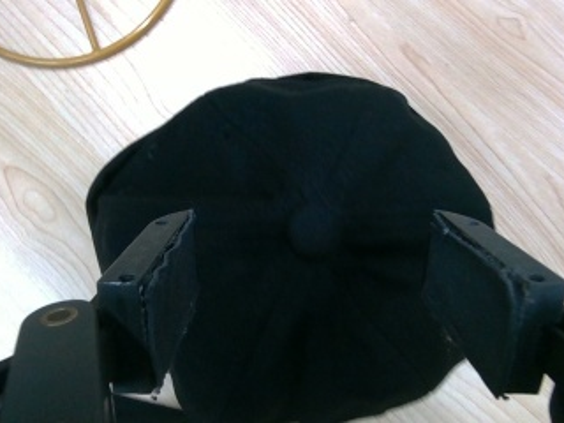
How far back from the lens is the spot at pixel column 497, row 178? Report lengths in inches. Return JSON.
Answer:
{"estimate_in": 8.9}
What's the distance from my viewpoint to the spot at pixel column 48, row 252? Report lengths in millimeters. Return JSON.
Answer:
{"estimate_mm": 223}
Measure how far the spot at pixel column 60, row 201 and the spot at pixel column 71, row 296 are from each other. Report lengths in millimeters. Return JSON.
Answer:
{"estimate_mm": 57}
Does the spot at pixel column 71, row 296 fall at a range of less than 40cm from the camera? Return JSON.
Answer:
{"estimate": true}
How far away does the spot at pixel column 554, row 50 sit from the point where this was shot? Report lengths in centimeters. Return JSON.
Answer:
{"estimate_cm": 23.5}
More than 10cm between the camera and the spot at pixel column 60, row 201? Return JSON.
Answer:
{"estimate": true}
